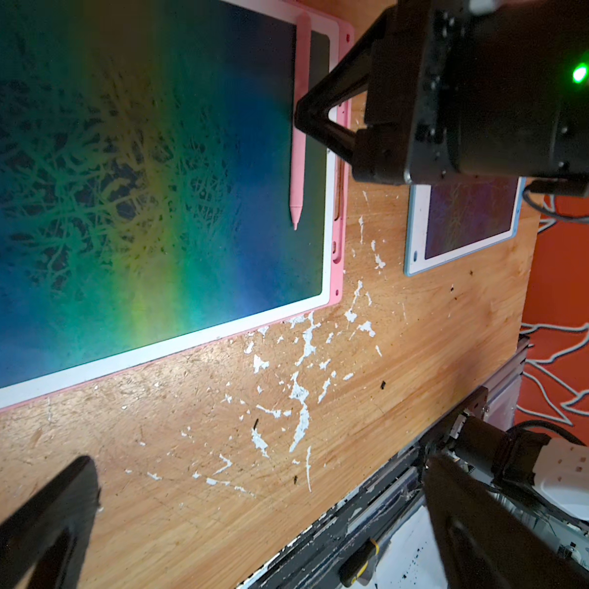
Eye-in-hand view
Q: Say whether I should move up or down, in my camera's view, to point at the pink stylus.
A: Up.
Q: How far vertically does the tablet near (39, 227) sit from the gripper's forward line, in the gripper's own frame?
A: 4.4 centimeters up.
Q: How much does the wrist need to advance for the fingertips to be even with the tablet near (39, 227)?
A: Around 7.8 centimeters.
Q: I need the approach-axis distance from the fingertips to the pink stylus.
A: Around 18.9 centimeters.
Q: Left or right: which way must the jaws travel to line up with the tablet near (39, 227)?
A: Left.
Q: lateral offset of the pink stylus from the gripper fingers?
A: 2.7 centimeters to the right.
